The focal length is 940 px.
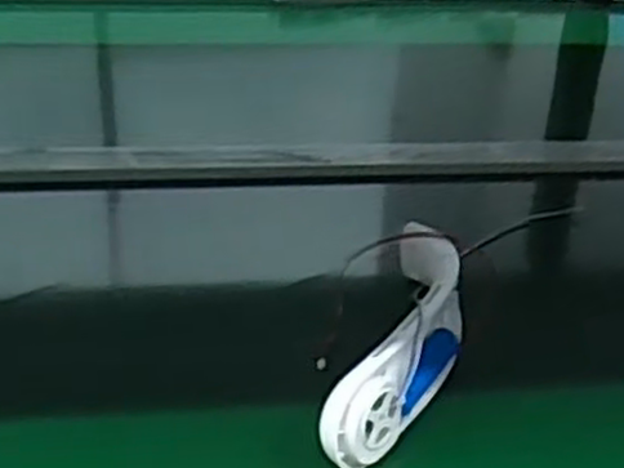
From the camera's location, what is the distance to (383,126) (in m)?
1.833

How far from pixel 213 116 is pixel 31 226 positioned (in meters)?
0.447

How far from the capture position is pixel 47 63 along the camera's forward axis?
1687 mm

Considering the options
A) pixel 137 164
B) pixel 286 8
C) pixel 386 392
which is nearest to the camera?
pixel 386 392

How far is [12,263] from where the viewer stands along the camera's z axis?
1887 millimetres

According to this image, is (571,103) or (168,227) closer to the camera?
(571,103)

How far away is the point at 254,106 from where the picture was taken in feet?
5.791

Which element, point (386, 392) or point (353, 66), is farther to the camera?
point (353, 66)

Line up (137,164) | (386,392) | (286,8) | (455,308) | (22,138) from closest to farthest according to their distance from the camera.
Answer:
(386,392) → (455,308) → (137,164) → (286,8) → (22,138)

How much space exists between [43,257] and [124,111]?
39.8 centimetres

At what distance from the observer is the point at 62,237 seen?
1915 mm

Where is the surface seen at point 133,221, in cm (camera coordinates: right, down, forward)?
(-35.5, -2.6, 188.5)

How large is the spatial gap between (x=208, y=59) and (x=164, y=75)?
8.4 cm

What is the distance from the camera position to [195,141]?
1766 mm

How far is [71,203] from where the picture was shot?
193.8cm

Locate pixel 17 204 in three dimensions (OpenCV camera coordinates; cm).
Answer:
(-58.3, -5.9, 188.1)

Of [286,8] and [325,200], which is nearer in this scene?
[286,8]

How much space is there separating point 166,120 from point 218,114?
0.097 meters

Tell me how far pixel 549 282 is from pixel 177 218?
0.774m

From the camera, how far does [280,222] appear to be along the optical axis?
74.28 inches

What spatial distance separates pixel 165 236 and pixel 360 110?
46.2cm

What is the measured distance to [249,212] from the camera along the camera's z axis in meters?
1.893

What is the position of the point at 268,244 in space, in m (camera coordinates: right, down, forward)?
(-0.087, 0.021, 1.903)
